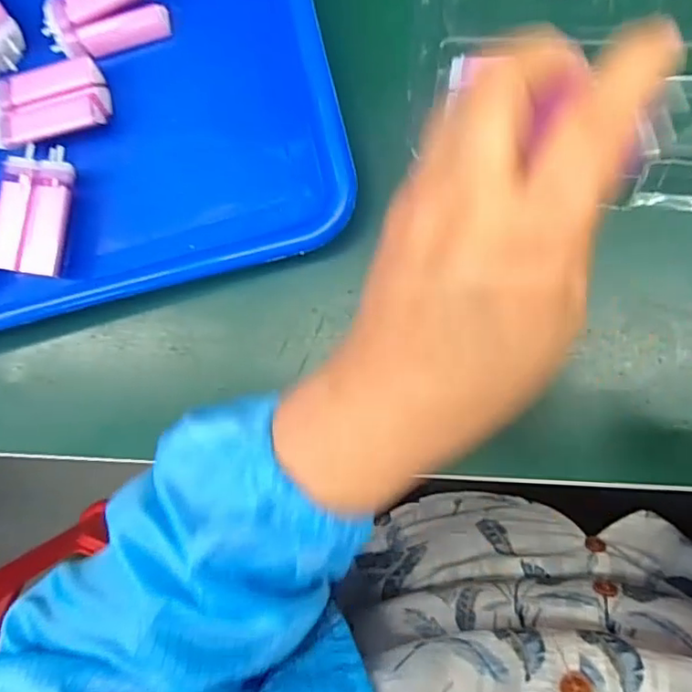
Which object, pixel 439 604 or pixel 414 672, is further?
pixel 439 604

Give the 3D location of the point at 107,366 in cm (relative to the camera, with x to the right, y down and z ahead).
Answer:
(-13.3, 1.0, 34.0)

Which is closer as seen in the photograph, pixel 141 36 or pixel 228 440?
pixel 228 440

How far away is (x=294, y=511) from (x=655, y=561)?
256 millimetres

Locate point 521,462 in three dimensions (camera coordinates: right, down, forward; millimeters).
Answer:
(117, 75, 380)

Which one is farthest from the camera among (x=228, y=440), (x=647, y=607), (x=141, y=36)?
(x=141, y=36)

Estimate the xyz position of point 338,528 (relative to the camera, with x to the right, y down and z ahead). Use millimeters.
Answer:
(-2, 69, 225)

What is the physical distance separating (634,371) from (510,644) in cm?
14.0

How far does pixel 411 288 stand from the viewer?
0.627 feet

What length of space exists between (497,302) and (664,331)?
147 millimetres

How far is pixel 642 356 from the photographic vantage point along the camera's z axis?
10.90 inches

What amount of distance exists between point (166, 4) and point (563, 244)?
0.283 meters

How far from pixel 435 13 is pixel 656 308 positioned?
19.8 cm

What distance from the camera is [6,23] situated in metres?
0.337

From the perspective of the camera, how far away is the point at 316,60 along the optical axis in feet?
0.936

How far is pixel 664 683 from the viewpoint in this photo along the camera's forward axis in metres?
0.232

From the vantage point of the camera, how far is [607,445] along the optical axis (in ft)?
1.173

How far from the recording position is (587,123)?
0.162 metres

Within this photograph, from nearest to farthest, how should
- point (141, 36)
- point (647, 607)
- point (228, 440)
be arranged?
point (228, 440), point (647, 607), point (141, 36)

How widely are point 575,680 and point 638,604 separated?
81mm

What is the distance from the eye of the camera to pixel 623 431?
1.152 ft

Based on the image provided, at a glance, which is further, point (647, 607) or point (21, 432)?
point (21, 432)

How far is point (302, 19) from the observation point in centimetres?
28.8
